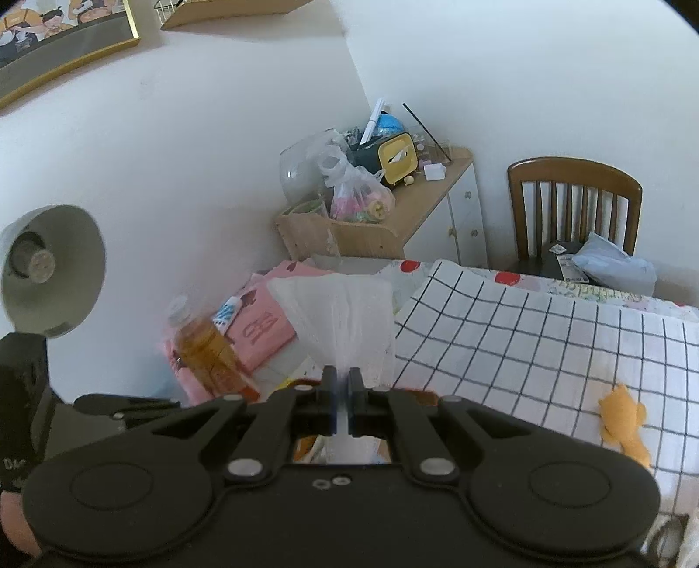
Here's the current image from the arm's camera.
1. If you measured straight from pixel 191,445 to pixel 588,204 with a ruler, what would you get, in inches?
Best guess: 44.2 in.
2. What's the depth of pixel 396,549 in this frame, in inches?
Approximately 1.5 in.
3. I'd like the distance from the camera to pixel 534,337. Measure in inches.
That's 15.0 in.
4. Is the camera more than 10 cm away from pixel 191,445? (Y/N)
N
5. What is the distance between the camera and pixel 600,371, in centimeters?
I'd estimate 29.7 cm.
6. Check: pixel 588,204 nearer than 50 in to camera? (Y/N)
Y
